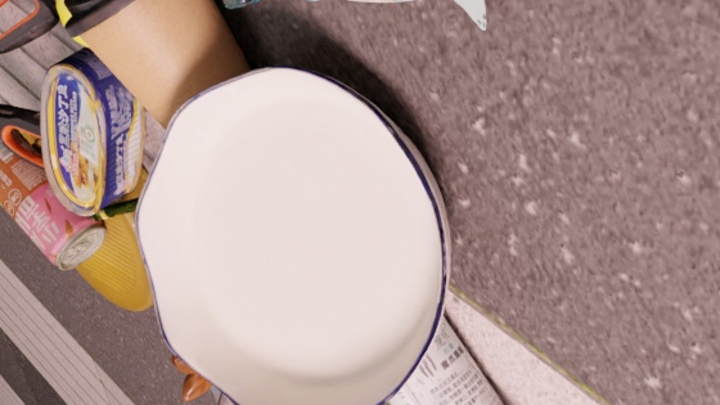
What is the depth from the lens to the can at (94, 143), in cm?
95.6
